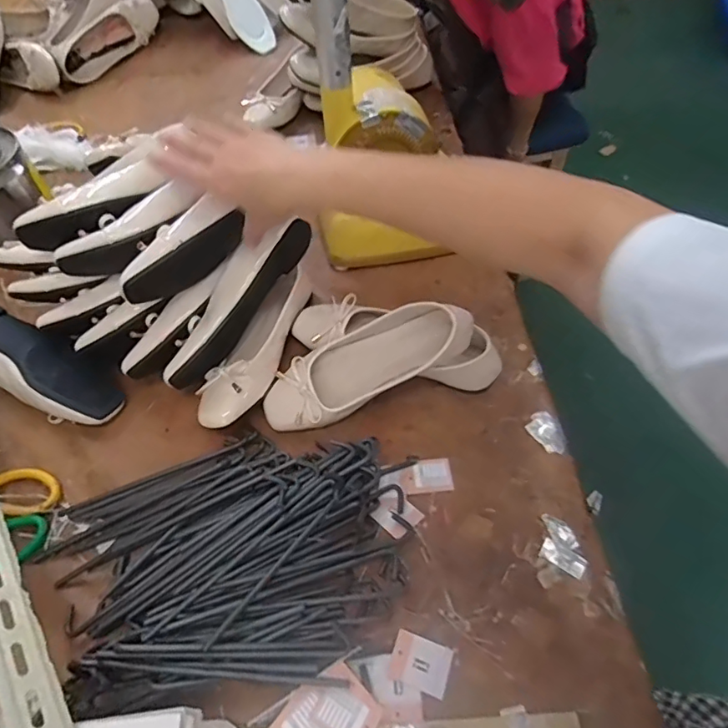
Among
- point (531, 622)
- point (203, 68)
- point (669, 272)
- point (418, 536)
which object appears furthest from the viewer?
point (203, 68)

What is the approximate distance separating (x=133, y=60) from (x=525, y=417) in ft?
3.49

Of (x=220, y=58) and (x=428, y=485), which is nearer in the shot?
(x=428, y=485)

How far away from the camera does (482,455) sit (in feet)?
1.85

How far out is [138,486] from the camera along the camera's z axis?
22.27 inches

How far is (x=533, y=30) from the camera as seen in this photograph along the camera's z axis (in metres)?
0.81

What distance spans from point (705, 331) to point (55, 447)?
62.3 cm

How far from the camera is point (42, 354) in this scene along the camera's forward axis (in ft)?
1.97

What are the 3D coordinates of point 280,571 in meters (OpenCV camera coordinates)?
(-0.077, 0.192, 0.484)

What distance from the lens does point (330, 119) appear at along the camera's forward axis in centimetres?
57.5

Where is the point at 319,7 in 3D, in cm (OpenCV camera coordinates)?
(-4.2, -33.2, 48.7)

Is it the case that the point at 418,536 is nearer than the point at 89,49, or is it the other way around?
the point at 418,536

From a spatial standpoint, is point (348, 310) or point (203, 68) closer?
point (348, 310)

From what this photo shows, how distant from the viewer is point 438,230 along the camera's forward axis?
38.0cm

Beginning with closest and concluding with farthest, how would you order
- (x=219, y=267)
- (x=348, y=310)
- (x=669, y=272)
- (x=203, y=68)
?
(x=669, y=272)
(x=219, y=267)
(x=348, y=310)
(x=203, y=68)

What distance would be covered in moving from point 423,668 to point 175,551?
24.7cm

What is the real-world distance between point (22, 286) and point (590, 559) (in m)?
0.66

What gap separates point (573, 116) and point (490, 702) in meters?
1.15

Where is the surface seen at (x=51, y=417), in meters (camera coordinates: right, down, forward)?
(-0.356, 0.061, 0.595)

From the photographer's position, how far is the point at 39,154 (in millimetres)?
860

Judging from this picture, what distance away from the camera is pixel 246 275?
21.77 inches

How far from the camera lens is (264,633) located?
0.45 metres

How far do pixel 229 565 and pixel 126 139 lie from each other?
53.0 centimetres
